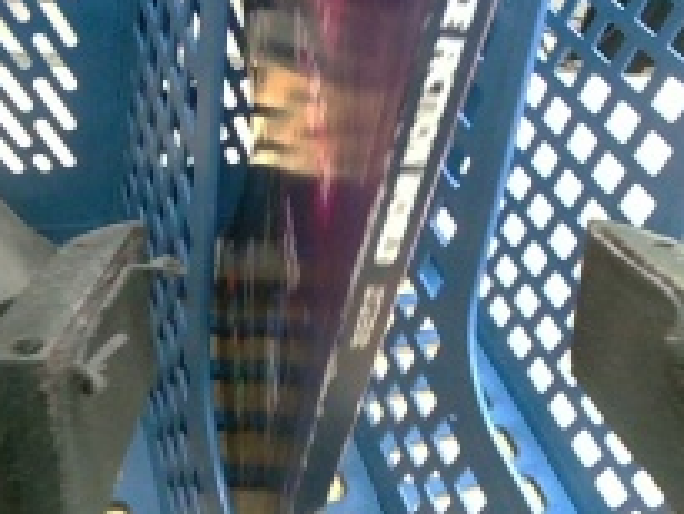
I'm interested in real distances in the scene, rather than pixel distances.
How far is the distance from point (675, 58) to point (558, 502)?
0.587 ft

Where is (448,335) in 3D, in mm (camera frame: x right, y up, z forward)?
(33, -25, 234)

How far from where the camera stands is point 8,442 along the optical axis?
67 mm

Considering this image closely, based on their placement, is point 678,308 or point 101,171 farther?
point 101,171

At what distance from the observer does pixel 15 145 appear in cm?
27.6

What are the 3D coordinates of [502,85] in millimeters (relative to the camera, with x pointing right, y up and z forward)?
(43, 46, 197)

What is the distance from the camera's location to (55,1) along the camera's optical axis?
241 millimetres

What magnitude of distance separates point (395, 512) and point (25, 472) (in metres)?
0.224

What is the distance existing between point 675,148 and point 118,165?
21.2 centimetres

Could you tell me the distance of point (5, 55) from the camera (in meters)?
0.247

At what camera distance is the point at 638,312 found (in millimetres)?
89

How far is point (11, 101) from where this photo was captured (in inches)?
10.32

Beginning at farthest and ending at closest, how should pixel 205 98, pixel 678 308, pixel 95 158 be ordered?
pixel 95 158
pixel 205 98
pixel 678 308

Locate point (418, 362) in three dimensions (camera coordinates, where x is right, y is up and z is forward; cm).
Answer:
(2.5, -3.6, 25.0)

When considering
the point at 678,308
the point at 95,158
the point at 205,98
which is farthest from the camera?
the point at 95,158

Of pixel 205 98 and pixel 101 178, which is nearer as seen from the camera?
pixel 205 98

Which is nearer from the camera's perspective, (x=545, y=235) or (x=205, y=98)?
(x=205, y=98)

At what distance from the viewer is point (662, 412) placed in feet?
0.279

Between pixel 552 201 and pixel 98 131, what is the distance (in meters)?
0.188

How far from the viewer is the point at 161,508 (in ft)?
0.851

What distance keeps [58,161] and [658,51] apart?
0.752 feet

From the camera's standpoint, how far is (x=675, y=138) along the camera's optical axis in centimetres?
24.7

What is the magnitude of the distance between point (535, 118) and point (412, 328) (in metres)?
0.114
